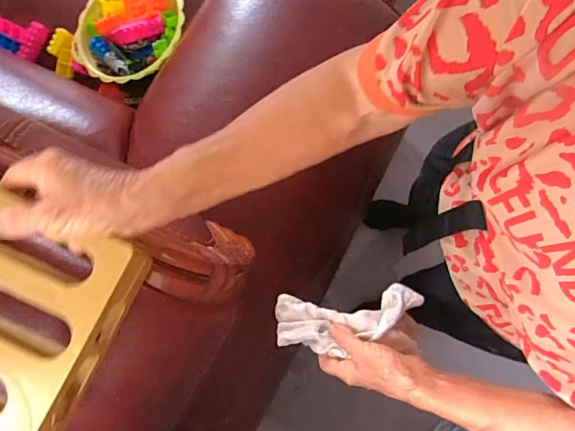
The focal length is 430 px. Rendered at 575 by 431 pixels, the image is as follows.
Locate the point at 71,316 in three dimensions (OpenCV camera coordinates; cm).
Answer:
(-15.8, 7.4, 31.6)

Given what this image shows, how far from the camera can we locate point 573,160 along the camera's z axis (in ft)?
0.802

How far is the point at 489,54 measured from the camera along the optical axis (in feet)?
0.811

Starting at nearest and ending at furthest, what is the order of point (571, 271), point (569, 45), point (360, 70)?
point (569, 45)
point (571, 271)
point (360, 70)

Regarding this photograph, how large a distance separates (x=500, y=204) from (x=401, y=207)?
0.914 meters

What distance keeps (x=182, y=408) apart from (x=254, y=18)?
0.650 m

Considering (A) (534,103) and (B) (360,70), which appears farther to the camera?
(B) (360,70)

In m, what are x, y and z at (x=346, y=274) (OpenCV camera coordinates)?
(0.171, 0.173, 1.257)

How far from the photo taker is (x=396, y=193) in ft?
4.029

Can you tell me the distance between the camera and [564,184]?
0.259 meters

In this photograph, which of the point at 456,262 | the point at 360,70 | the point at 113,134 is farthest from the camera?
the point at 113,134

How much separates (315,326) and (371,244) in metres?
0.785

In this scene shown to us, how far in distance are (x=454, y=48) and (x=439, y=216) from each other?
0.289 metres

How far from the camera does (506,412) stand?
384 millimetres

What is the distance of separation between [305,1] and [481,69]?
0.610 m

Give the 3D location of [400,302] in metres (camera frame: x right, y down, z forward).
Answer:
(0.136, 0.105, 0.517)

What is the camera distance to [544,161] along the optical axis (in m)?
0.265

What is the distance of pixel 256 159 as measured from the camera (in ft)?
1.099

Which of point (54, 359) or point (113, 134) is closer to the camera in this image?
point (54, 359)

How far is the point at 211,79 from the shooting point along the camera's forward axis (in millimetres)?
792

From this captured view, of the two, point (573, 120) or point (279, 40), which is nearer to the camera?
point (573, 120)

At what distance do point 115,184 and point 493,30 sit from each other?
261mm

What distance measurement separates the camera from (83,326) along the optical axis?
31.4 cm
